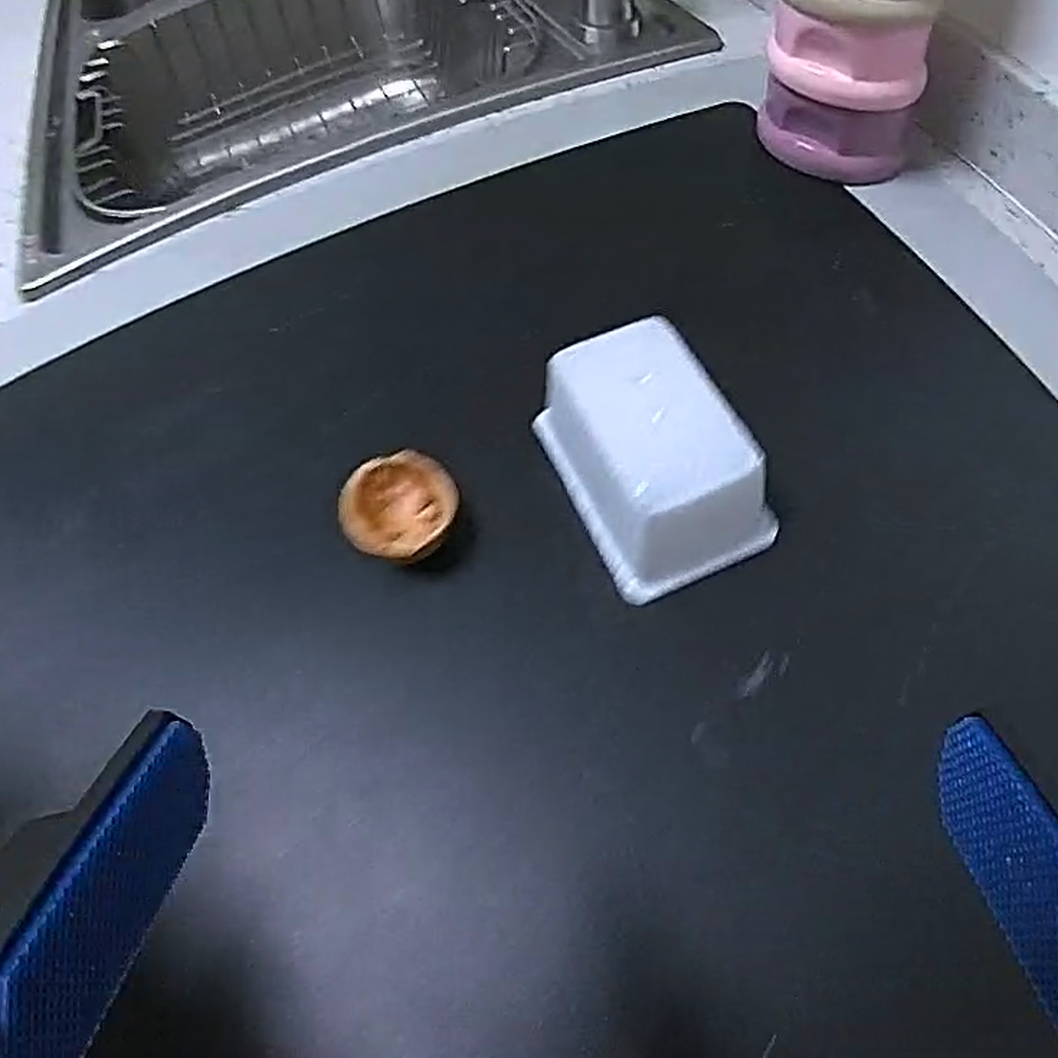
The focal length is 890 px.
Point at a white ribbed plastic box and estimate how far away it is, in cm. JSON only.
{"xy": [658, 467], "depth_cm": 24.9}
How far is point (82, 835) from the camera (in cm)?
7.9
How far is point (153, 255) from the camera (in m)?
0.376
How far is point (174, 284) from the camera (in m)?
0.364
